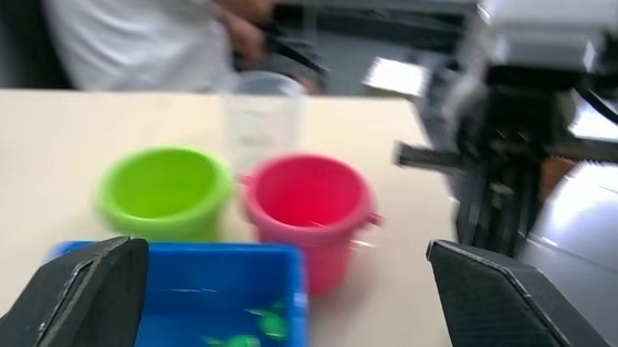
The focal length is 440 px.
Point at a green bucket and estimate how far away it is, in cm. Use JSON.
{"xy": [137, 201], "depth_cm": 42.0}
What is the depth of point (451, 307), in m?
0.09
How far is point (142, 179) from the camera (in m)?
0.42
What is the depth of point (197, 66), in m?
0.93
